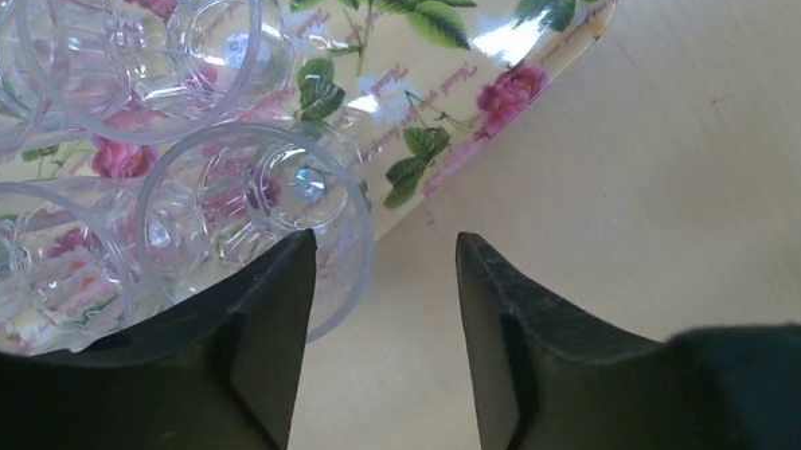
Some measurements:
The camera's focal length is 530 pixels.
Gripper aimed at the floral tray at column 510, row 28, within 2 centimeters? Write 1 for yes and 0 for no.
0
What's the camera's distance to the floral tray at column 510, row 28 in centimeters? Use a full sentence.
The floral tray at column 510, row 28 sits 19.5 centimeters from the camera.
